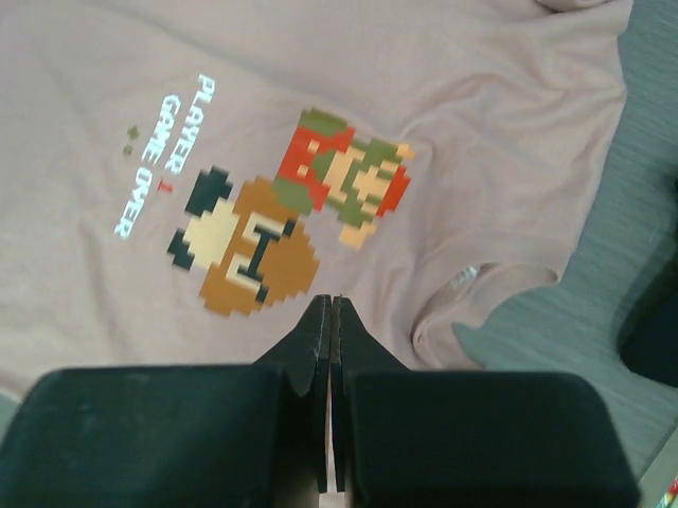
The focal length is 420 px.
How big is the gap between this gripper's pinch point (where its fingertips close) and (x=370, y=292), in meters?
0.163

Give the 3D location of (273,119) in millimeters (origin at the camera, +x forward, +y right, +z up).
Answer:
(313, -51, 102)

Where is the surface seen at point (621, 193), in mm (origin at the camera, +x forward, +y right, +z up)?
(306, 209, 45)

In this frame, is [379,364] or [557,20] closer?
[379,364]

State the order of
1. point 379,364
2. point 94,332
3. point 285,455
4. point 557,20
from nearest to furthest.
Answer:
point 285,455
point 379,364
point 557,20
point 94,332

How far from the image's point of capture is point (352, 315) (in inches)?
4.67

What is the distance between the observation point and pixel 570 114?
0.300 meters

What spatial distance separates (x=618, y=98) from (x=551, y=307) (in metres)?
0.158

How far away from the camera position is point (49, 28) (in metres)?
0.320

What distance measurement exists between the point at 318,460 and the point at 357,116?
0.918 feet

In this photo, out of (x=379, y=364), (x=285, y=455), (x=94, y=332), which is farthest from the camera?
(x=94, y=332)

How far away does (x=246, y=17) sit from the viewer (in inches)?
12.30

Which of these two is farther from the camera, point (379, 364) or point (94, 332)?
point (94, 332)

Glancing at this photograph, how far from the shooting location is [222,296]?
0.318 metres

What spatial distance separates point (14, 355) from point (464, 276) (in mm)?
357

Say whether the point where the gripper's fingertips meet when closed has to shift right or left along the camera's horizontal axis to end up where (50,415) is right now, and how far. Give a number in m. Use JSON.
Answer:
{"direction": "left", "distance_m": 0.020}

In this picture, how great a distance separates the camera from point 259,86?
12.32 inches

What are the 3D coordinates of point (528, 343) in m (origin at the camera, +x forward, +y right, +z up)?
(0.311, 0.141, -0.068)

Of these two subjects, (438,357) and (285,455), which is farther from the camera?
(438,357)

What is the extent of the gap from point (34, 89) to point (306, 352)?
362 millimetres

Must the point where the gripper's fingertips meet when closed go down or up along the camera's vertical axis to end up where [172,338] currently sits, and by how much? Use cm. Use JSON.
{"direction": "down", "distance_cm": 4.8}

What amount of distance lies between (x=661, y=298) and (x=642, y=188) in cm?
8.3

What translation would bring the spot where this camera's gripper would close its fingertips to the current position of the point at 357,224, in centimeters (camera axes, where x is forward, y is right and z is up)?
(16.2, 1.5, 3.9)

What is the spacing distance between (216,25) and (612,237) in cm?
33.9

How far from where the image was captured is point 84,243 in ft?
1.058

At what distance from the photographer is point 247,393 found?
1.33 inches

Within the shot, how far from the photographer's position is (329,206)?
0.313 metres
